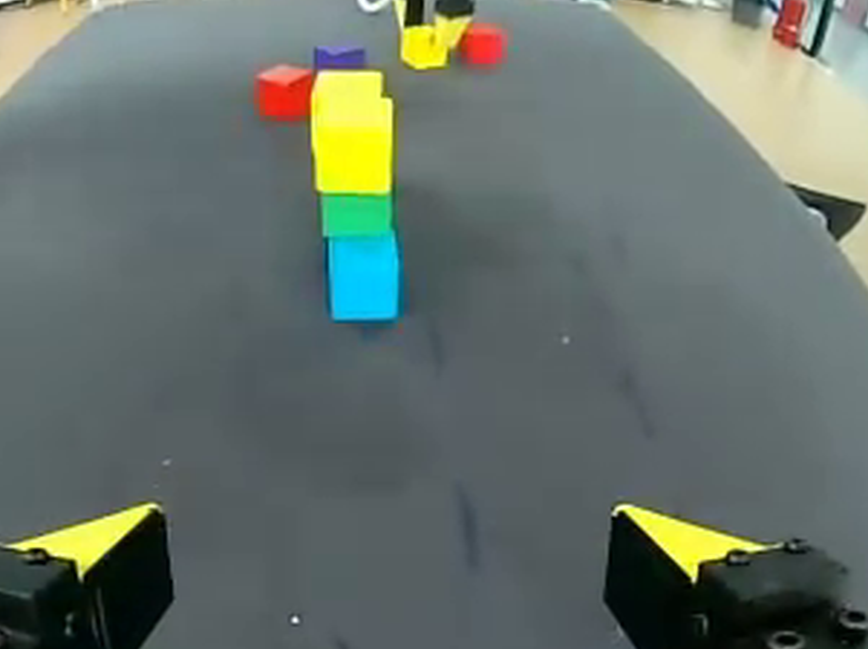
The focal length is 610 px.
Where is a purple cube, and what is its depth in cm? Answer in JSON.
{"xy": [338, 56], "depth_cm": 44.9}
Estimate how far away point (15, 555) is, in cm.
6.6
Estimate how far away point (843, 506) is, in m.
0.205
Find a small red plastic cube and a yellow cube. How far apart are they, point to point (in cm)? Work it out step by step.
Small red plastic cube: pixel (485, 41), depth ≈ 50.8 cm
Yellow cube: pixel (356, 128), depth ≈ 22.9 cm
Offset across the image ≈ 18.7 cm
Depth offset = 50.8 - 22.9 = 27.9 cm
Straight-line distance = √(offset across the image² + depth offset²) = √(18.7² + 27.9²) = 33.6 cm
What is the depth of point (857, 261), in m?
1.651
